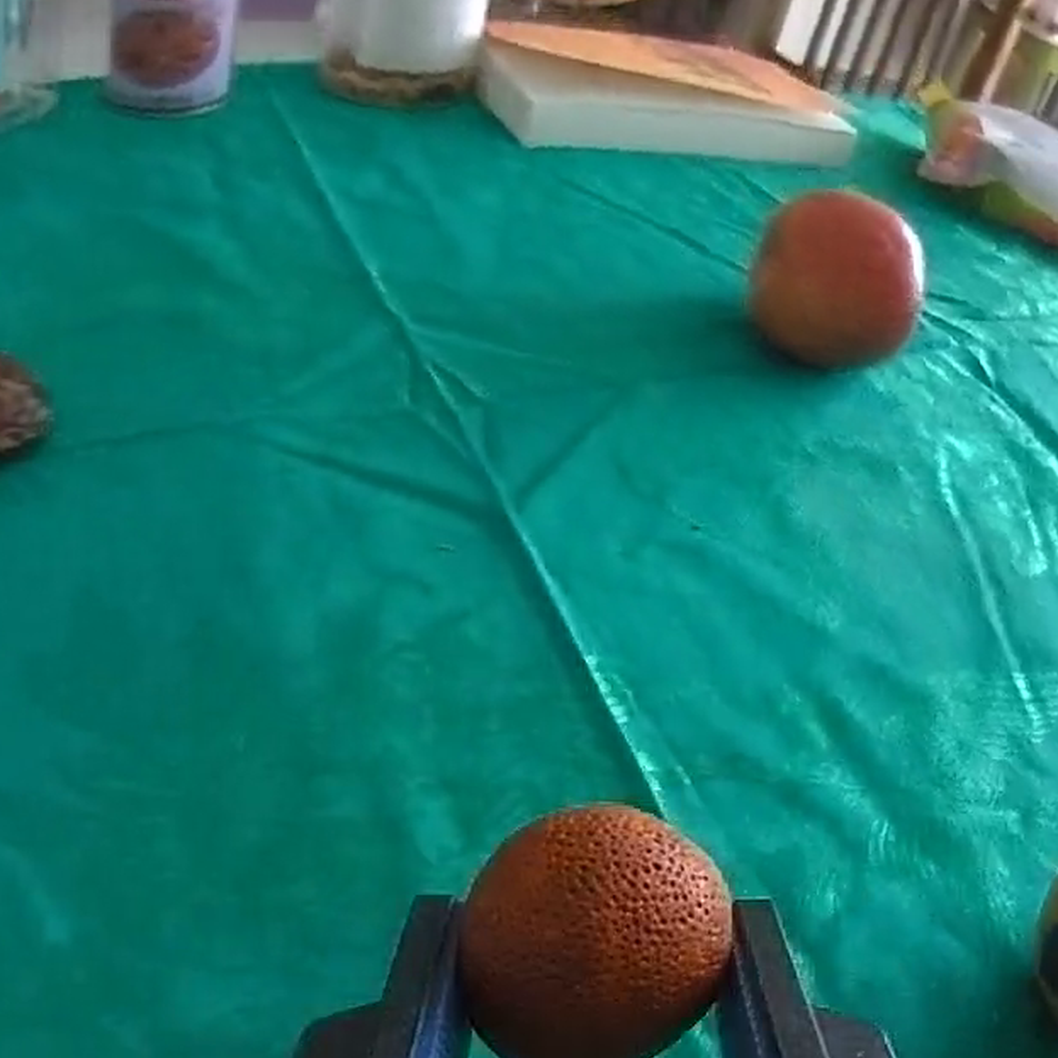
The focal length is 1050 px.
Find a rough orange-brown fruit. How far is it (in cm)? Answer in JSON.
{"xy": [596, 965], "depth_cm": 10.5}
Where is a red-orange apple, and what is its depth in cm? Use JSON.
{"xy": [834, 281], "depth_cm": 34.0}
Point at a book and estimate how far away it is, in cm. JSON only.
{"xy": [661, 90], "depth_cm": 48.8}
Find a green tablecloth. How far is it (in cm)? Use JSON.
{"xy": [92, 727], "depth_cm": 21.4}
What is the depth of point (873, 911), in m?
0.23
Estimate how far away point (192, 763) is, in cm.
21.5
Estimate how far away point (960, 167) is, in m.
0.53
